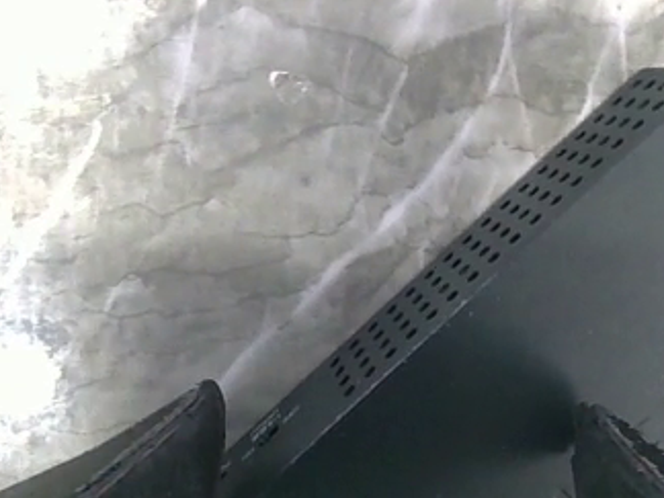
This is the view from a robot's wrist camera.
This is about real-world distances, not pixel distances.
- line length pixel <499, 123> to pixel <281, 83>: 4 cm
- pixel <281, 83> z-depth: 15 cm
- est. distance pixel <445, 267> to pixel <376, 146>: 3 cm
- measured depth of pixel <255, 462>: 15 cm
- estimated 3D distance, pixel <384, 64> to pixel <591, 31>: 4 cm
